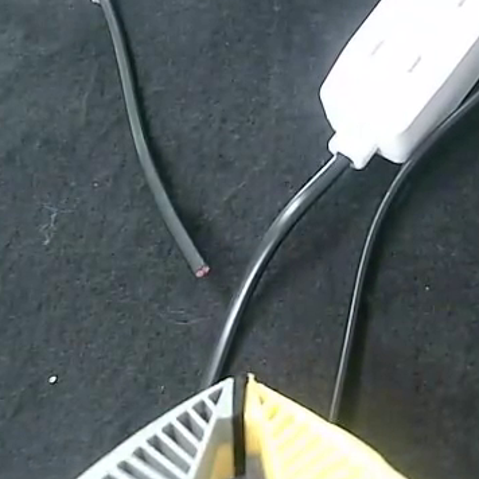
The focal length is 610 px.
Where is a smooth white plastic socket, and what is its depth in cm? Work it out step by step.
Location: (432, 37)
Endpoints: (363, 24), (462, 100)
Size in pixels = √((462 - 363)² + (100 - 24)²) = 125 px
Physical size ≈ 3.2 cm
Depth = focal length × physical size / size in pixels = 610 × 3.2 / 125 = 15.6 cm
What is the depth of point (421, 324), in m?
0.153
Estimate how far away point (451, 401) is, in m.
0.146
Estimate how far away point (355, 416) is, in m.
0.152
